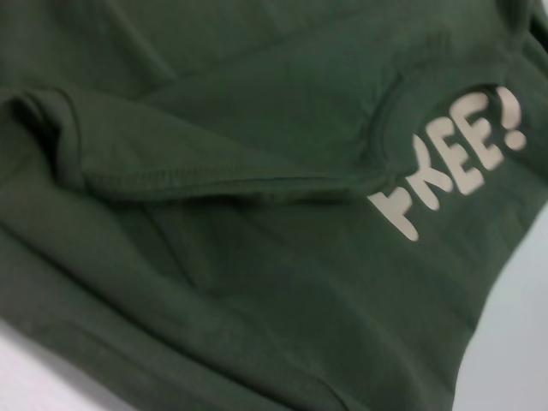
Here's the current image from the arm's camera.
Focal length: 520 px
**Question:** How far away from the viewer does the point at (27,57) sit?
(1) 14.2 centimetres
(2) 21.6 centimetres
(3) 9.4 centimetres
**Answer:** (2) 21.6 centimetres

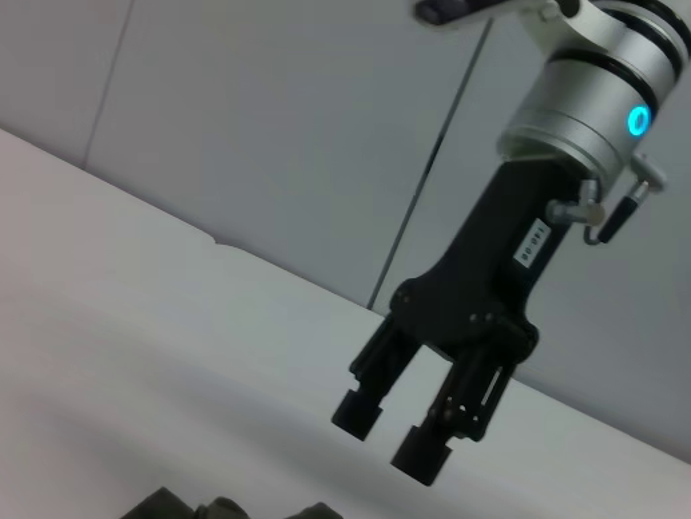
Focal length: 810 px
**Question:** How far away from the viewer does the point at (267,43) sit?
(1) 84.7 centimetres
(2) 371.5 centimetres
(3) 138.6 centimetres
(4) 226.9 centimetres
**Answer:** (1) 84.7 centimetres

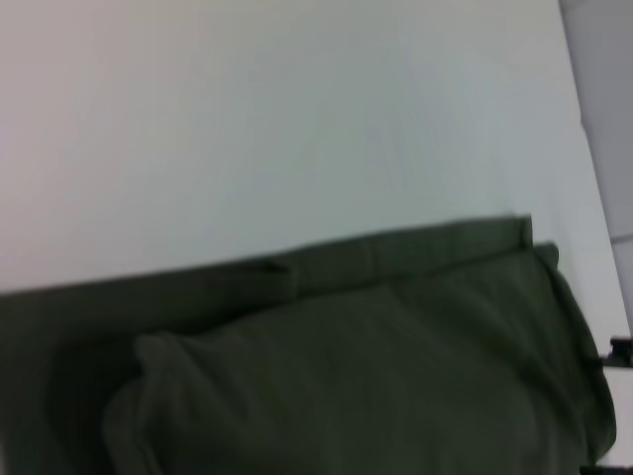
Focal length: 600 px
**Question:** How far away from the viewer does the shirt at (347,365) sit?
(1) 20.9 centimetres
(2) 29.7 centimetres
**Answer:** (2) 29.7 centimetres

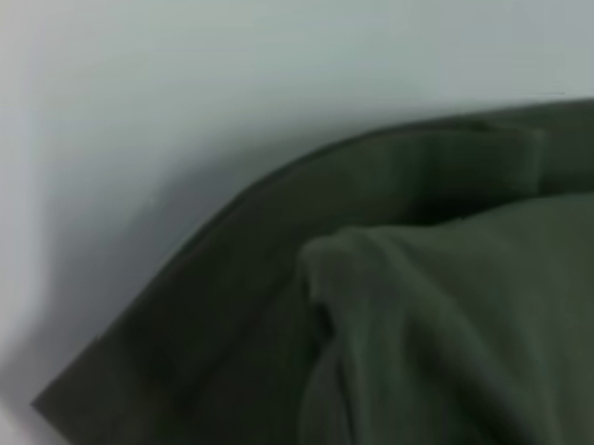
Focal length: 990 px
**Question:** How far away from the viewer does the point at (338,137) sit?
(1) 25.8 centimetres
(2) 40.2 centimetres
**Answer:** (1) 25.8 centimetres

